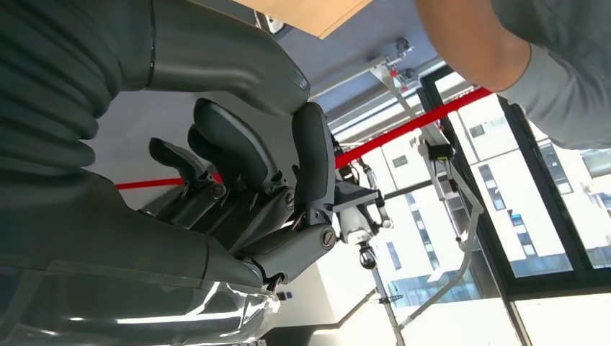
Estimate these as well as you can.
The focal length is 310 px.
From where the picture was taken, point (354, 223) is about 275.2 cm away.
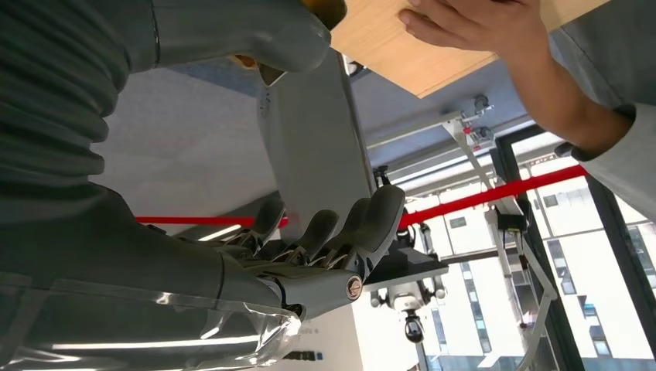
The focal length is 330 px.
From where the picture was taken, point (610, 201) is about 272.7 cm away.
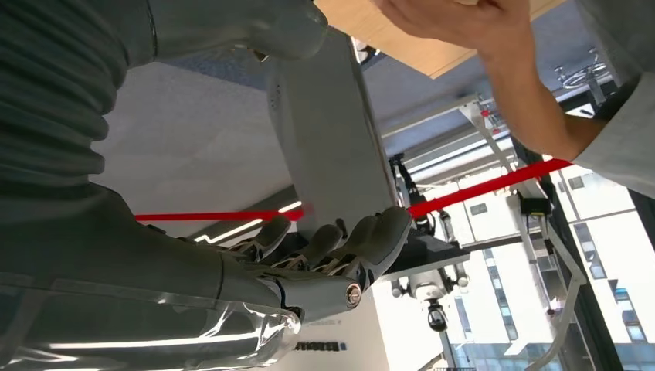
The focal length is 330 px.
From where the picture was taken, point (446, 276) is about 260.6 cm away.
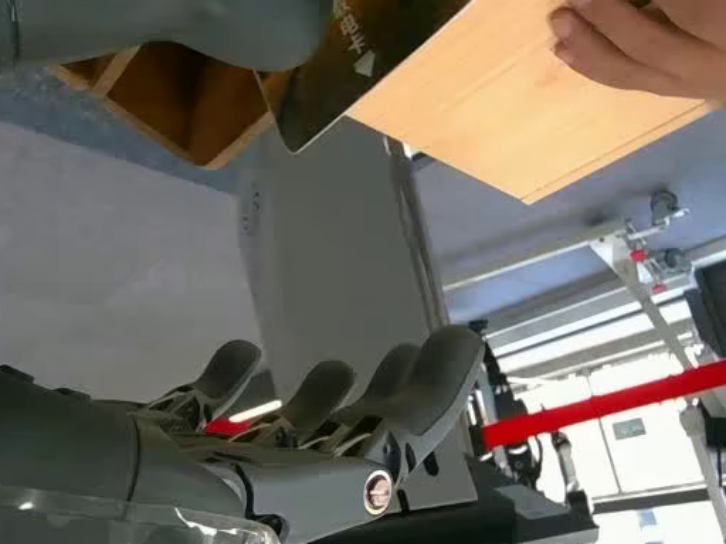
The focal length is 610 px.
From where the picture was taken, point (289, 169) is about 91.0 cm away.
